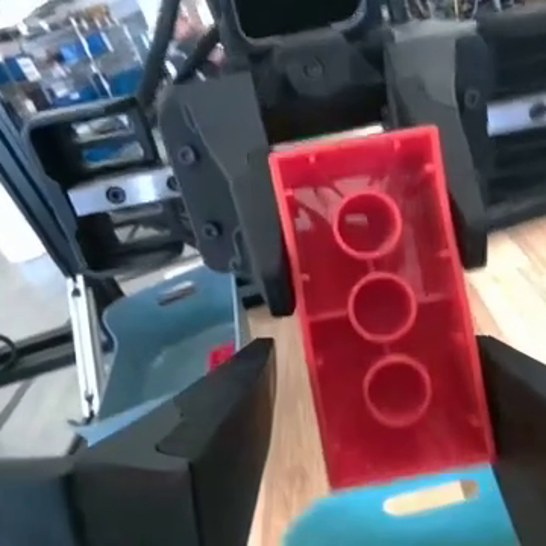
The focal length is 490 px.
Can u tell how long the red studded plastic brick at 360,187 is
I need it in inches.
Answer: 2.5 inches
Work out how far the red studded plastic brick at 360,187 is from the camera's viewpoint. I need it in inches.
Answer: 3.7 inches
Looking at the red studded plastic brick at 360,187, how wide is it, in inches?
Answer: 1.2 inches
